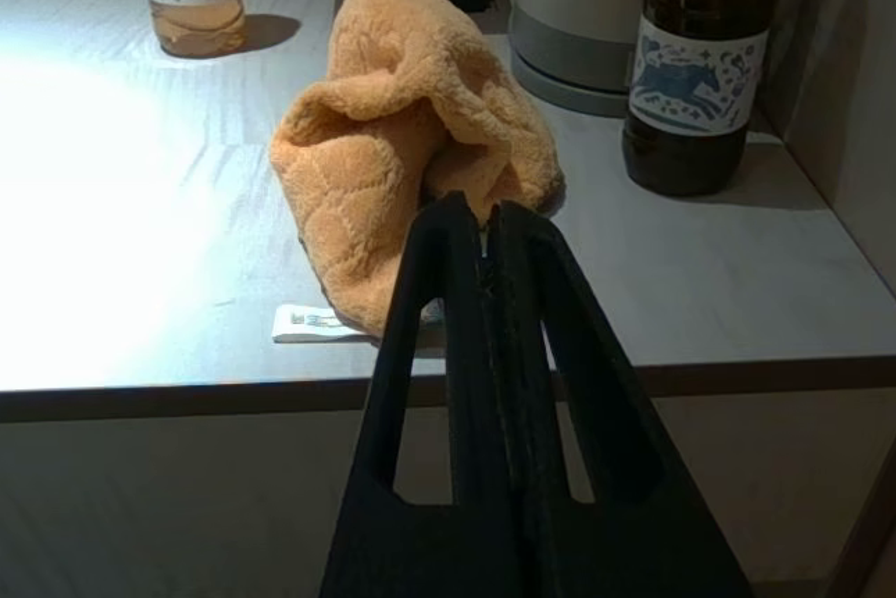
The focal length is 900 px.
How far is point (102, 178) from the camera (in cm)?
50.5
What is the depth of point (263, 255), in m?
0.449
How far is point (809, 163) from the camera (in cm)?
48.8
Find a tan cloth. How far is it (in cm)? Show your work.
Position in the image: (418, 123)
Endpoints: (293, 215), (493, 56)
Span in the image = √((493 - 293)² + (215 - 56)²) = 256 px
True span ≈ 13.0 cm
Depth = focal length · true span / span in the image = 900 · 13.0 / 256 = 45.7 cm
